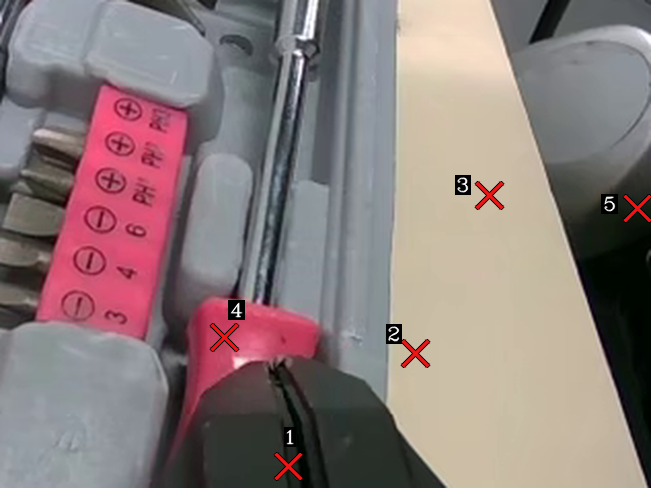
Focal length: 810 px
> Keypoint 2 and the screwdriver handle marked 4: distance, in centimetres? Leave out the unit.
4.6
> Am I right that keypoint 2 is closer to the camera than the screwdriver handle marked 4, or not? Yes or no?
no
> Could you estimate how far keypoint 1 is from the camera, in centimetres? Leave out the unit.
7.1
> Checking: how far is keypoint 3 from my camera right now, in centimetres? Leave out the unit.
17.2
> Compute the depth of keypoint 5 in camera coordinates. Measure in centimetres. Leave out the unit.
31.8
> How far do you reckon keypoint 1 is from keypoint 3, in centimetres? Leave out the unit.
11.2
